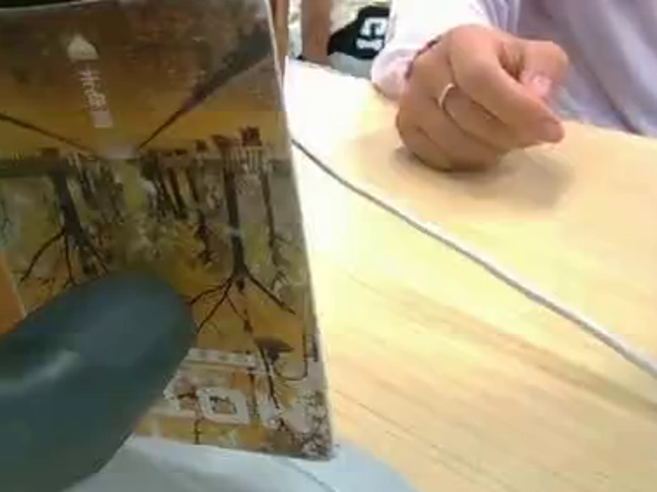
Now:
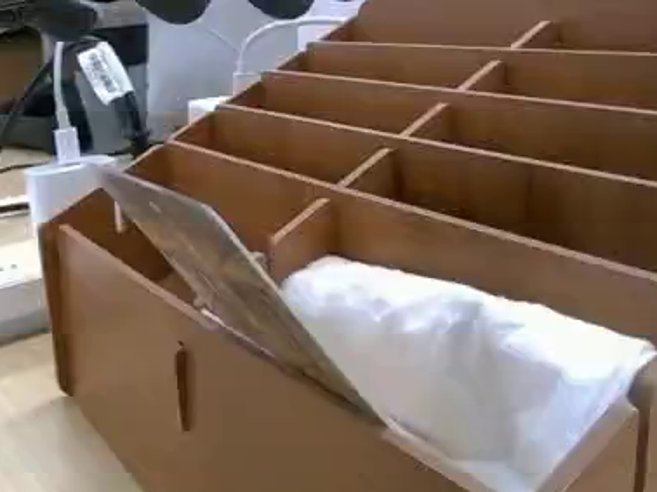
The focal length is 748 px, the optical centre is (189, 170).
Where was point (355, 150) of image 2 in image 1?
out of view
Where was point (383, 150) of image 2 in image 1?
out of view
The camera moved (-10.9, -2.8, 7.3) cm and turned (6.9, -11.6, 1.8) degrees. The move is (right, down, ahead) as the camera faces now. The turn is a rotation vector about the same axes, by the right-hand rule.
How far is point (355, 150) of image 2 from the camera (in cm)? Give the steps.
Match in image 1: out of view, so can't triangulate
Depth by eye ≈ 22.0 cm
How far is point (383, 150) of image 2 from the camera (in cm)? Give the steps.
Match in image 1: out of view, so can't triangulate
Depth by eye ≈ 20.8 cm
